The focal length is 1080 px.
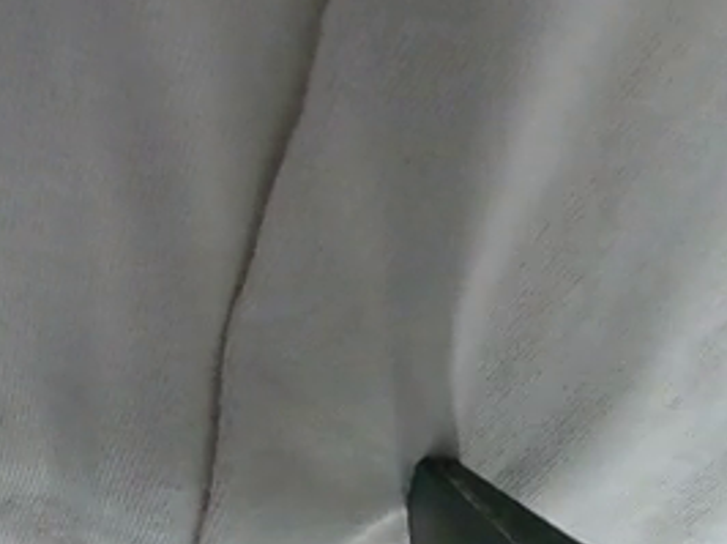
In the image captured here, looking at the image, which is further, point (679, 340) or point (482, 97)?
point (679, 340)

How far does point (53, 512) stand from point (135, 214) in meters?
0.051

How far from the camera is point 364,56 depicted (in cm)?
10.2

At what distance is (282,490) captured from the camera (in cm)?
13.9

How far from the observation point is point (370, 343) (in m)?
0.124

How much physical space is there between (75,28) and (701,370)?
8.4 centimetres

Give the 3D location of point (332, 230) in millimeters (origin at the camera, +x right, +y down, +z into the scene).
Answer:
(-4, -4, 114)

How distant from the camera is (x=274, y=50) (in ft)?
0.334

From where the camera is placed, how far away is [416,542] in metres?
0.144

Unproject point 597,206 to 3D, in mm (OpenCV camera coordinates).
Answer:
(24, -7, 118)

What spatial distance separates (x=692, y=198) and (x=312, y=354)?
0.044m

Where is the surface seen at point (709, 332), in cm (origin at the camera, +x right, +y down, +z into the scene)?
(4.0, 0.7, 13.1)

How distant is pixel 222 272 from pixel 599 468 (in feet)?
0.193

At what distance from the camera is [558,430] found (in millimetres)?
138

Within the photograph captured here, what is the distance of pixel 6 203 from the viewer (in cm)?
10.8

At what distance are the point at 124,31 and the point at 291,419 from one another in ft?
0.176

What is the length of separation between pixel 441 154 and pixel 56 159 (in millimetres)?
38

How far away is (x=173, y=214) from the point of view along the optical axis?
0.365 ft

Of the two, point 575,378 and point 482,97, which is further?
point 575,378

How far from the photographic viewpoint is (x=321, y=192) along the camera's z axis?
0.364ft

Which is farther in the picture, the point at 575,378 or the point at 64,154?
the point at 575,378
